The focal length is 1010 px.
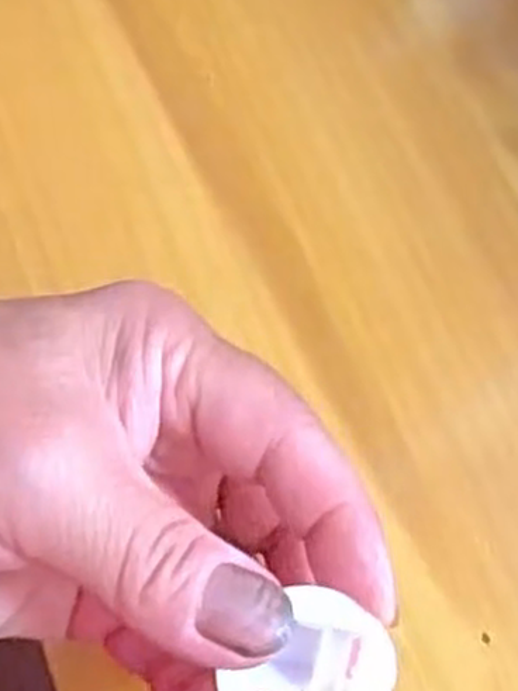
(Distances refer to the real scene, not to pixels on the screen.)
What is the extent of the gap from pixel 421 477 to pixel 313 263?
74 millimetres

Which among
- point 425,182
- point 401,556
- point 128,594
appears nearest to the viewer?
point 128,594

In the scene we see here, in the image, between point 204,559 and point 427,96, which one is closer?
point 204,559

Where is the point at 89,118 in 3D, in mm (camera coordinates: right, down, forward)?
(-54, -73, 327)

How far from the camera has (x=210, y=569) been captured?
18.6cm

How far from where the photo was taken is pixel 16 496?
0.178 m

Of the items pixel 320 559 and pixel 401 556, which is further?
pixel 401 556

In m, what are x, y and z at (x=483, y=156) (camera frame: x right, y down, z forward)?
(0.070, -0.059, 0.306)

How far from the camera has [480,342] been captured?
0.289 metres

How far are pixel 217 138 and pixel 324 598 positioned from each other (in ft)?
0.569

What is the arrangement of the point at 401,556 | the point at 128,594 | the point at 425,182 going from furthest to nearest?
the point at 425,182
the point at 401,556
the point at 128,594

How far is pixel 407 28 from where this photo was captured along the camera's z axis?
1.068 ft

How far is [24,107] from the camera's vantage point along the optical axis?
1.086 ft

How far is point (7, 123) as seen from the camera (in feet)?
1.084

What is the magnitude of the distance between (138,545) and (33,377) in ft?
0.117

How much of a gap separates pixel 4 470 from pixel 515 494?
15.1 centimetres

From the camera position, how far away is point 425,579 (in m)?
0.267

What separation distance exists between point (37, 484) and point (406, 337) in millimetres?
141

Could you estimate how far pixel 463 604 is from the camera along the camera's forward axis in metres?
0.265

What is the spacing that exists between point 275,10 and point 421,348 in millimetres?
125

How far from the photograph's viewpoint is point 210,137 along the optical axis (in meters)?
0.321

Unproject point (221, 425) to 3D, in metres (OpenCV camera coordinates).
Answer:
(-0.007, 0.016, 0.200)

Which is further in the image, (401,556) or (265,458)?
(401,556)
